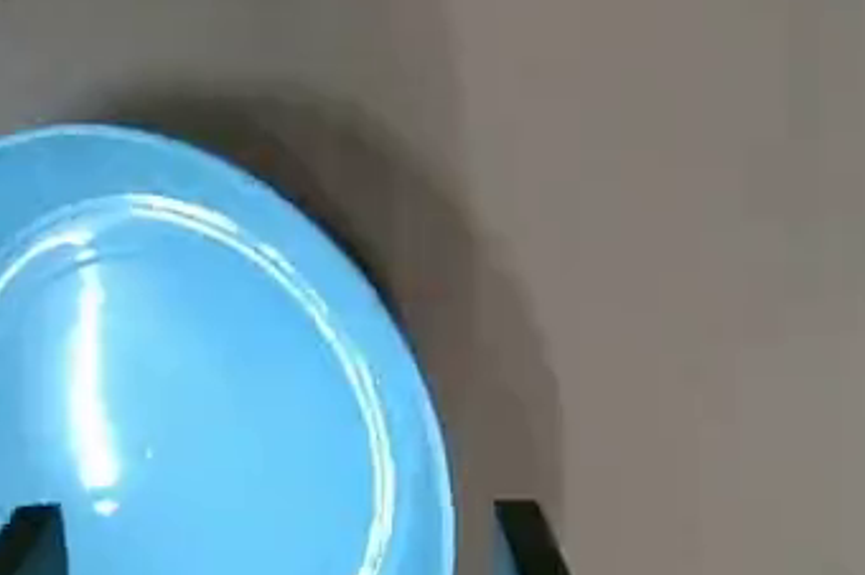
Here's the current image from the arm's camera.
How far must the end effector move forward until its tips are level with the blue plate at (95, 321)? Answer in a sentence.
Depth-wise, along the approach, the blue plate at (95, 321) lies in front of the fingers by 136 mm.
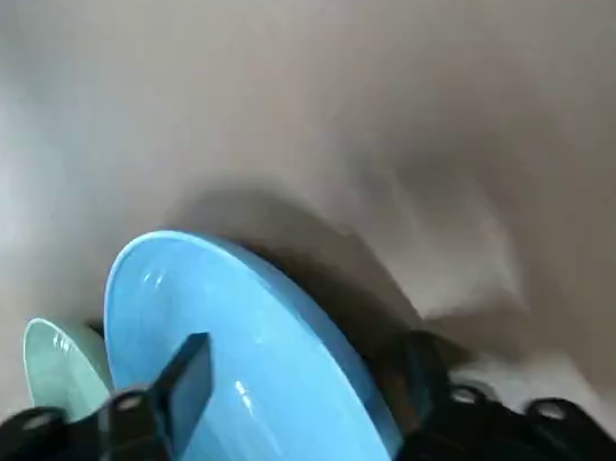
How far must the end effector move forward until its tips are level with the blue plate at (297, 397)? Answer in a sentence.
Depth-wise, along the approach, the blue plate at (297, 397) lies in front of the fingers by 23 mm.
